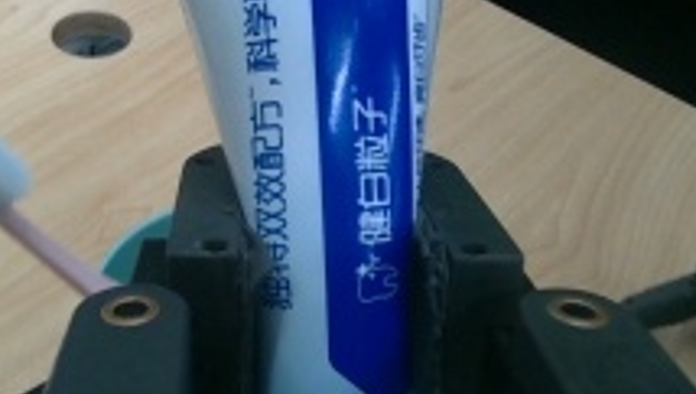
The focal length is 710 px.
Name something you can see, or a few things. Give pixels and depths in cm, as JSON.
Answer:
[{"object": "tube", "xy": [346, 118], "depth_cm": 8.5}]

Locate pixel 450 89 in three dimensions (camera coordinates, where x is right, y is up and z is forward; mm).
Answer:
(63, 67, 456)

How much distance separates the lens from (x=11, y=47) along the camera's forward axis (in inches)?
15.83

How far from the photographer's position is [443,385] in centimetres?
8.6

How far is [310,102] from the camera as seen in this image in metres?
0.084

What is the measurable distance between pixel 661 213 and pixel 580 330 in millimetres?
371

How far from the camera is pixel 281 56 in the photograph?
8.4 centimetres

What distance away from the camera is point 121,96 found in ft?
1.288

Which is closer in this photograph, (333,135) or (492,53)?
(333,135)

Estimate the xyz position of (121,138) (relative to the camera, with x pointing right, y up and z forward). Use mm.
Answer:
(-122, 31, 370)

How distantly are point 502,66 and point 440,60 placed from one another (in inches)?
1.69

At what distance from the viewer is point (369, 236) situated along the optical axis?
0.287ft

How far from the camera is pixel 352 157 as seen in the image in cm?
8.6

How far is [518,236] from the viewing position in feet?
1.246

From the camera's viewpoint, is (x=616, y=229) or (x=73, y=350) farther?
(x=616, y=229)

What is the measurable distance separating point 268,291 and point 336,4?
3.5cm

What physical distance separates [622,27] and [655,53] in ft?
0.124

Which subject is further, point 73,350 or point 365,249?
point 365,249
